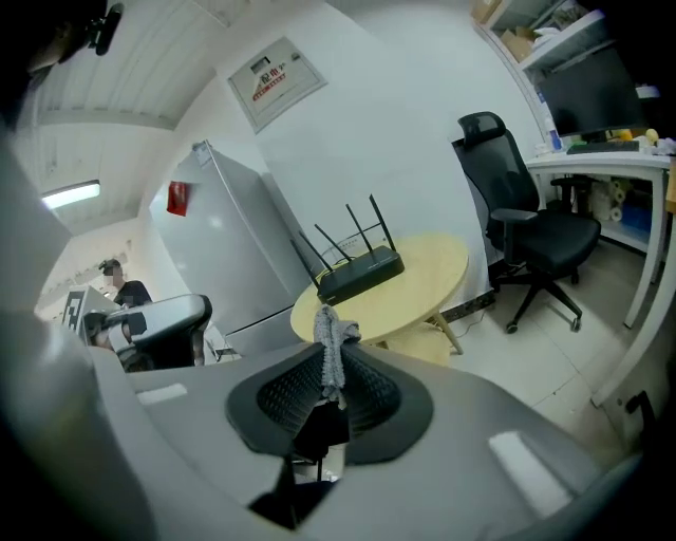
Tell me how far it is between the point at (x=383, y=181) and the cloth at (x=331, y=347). Roughly 73.3 cm
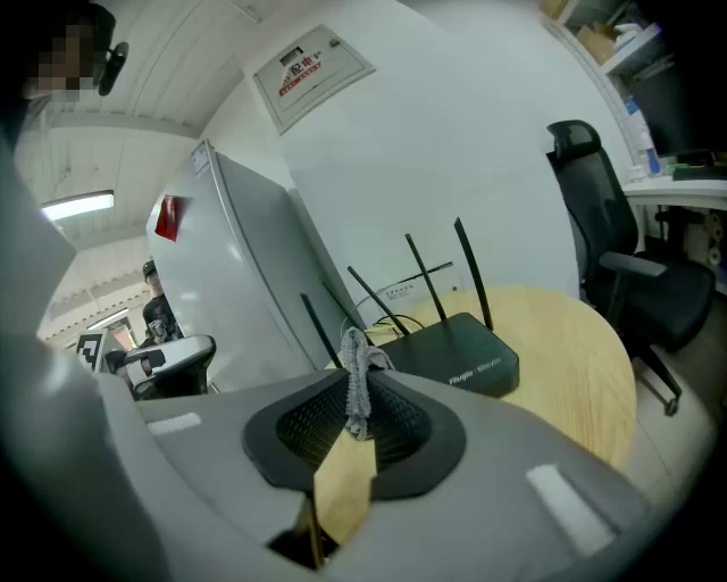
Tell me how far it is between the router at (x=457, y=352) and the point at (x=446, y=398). Roughly 17.3 cm
